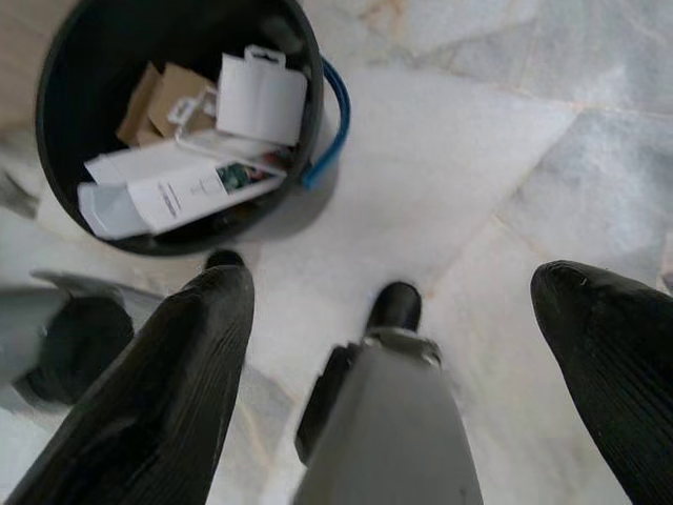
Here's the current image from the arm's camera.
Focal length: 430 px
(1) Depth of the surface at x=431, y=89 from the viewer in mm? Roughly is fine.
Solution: Roughly 605 mm.
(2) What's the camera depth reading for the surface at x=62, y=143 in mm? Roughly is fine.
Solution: Roughly 432 mm.
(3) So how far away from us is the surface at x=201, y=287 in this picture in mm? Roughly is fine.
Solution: Roughly 81 mm.
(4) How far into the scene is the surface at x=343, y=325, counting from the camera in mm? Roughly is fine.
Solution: Roughly 623 mm.
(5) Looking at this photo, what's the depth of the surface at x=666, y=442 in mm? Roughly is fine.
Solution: Roughly 62 mm.
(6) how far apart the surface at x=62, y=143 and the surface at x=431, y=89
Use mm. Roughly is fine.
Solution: Roughly 468 mm.
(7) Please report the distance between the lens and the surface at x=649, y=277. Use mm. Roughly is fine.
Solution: Roughly 556 mm.
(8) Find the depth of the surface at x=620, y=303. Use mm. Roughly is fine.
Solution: Roughly 70 mm.
